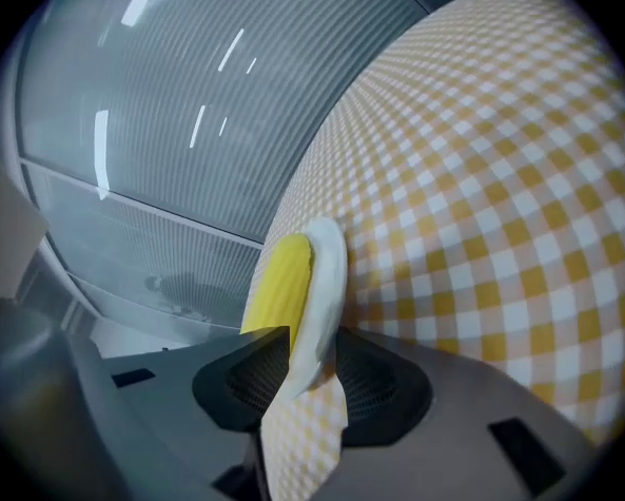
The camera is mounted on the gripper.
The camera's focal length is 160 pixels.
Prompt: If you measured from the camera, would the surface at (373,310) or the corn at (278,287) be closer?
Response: The surface at (373,310).

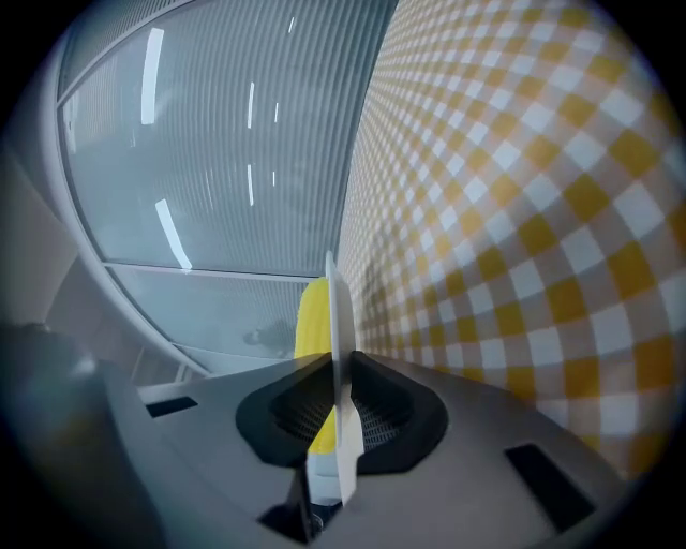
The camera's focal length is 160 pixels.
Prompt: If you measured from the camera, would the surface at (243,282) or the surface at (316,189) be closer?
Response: The surface at (316,189).

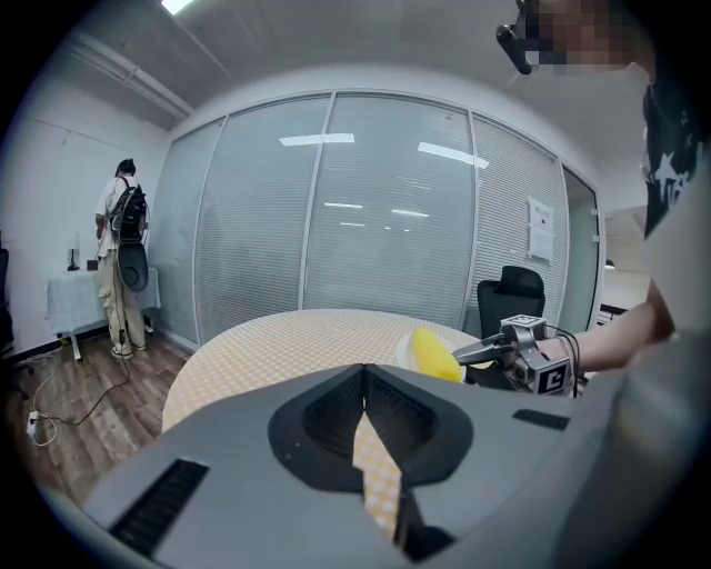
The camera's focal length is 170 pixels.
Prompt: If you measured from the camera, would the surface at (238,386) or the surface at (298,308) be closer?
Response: The surface at (238,386).

